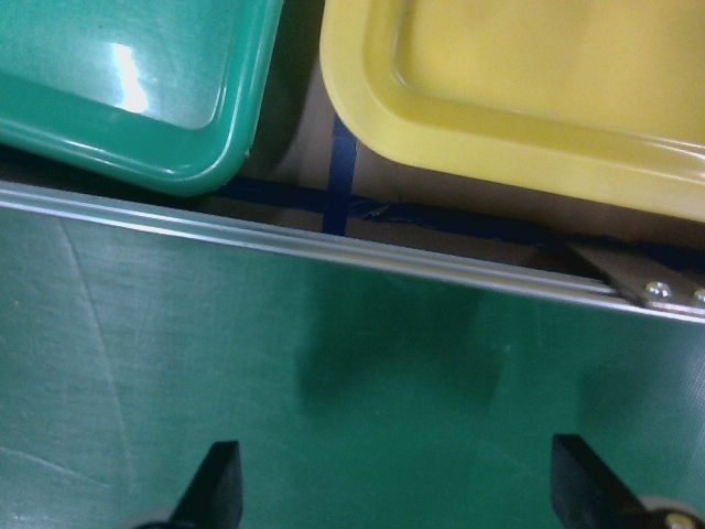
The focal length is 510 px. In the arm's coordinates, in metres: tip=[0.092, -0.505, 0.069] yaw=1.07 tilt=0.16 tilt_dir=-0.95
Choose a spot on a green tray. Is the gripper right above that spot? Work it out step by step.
Green tray: at (138, 93)
Where the gripper would land: (392, 442)
Gap right in the image ≈ -0.098 m
Gap up in the image ≈ 0.113 m
Image right, in the arm's axes = (cos(yaw), sin(yaw)) = (cos(1.07), sin(1.07)) = (0.480, 0.877)
Image up, in the arm's axes = (-sin(yaw), cos(yaw)) = (-0.877, 0.480)
Move = gap right * image right + gap up * image up = -0.098 * (0.480, 0.877) + 0.113 * (-0.877, 0.480) = (-0.146, -0.032) m
New position = tip + move = (0.092, -0.505) + (-0.146, -0.032) = (-0.054, -0.537) m
Length of the move = sqrt((-0.146)^2 + (-0.032)^2) = 0.149 m
Lined up (within 0.02 m)? 0.149 >= 0.02, so no
